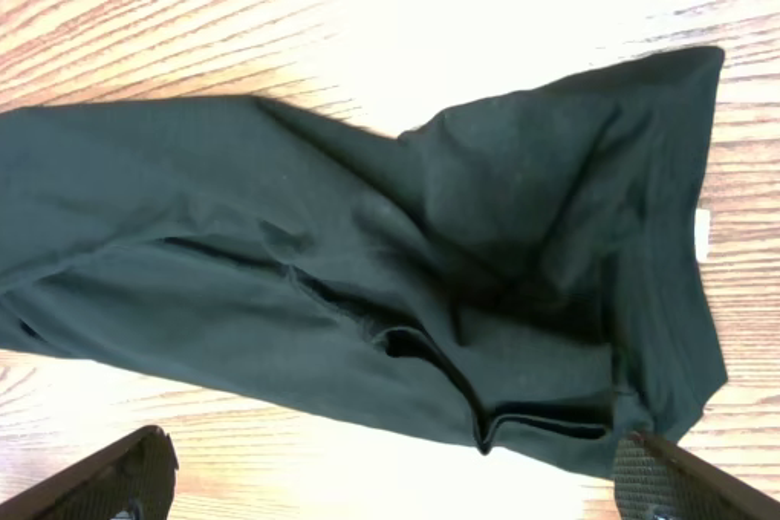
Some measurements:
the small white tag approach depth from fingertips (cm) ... 16.2
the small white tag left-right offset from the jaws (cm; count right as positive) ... +15.1
